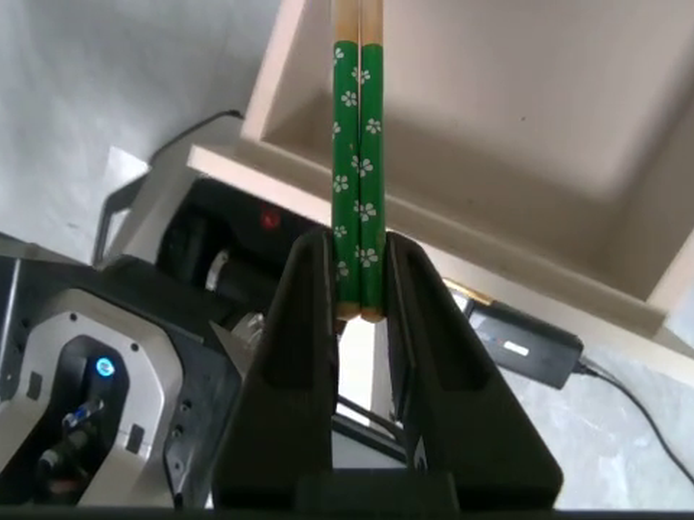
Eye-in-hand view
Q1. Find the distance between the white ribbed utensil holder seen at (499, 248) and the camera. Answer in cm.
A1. I can't spot any white ribbed utensil holder.

Q2. Locate the pale drawer floor with one point.
A2. (542, 100)

